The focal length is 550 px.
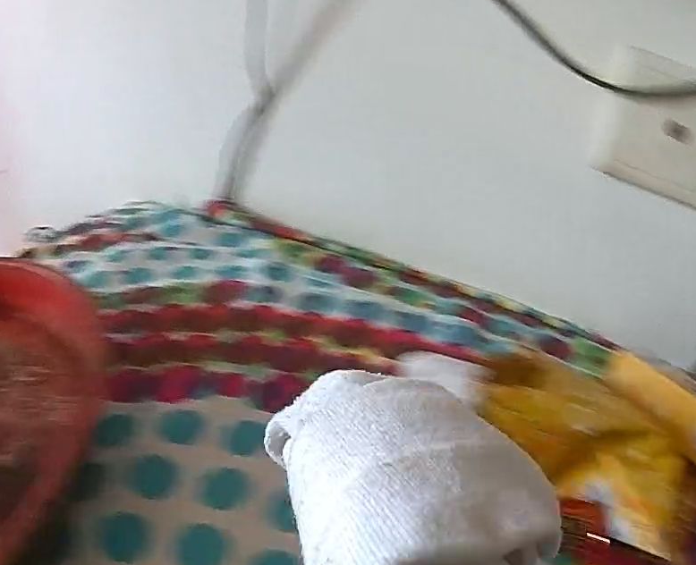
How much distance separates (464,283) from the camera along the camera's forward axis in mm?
406

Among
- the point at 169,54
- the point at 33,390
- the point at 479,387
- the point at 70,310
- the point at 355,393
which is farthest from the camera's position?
the point at 169,54

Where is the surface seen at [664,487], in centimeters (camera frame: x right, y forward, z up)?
(13.1, 19.0, -8.0)

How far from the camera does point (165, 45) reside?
45.7 cm

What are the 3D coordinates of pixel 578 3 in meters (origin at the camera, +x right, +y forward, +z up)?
(0.131, 0.289, 0.182)

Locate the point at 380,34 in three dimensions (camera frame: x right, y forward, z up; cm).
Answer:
(1.8, 36.3, 17.8)

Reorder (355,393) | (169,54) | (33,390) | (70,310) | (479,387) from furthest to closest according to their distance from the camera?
1. (169,54)
2. (70,310)
3. (33,390)
4. (479,387)
5. (355,393)

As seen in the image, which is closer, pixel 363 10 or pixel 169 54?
pixel 363 10

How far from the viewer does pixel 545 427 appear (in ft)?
0.687

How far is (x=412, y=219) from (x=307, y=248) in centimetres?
8.8

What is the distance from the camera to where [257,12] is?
402 millimetres

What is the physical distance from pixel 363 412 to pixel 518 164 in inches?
11.35

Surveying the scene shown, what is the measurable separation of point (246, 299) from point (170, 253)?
98 millimetres

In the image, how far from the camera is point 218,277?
1.294ft

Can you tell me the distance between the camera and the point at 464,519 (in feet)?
0.259

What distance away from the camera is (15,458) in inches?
9.12

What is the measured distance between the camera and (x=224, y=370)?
303mm

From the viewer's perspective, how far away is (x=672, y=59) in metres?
0.271

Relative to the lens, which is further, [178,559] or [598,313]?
[598,313]

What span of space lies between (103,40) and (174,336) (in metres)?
0.363

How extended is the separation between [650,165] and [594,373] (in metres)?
0.138

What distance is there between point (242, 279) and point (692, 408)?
0.993 ft

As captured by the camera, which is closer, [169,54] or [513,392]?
[513,392]
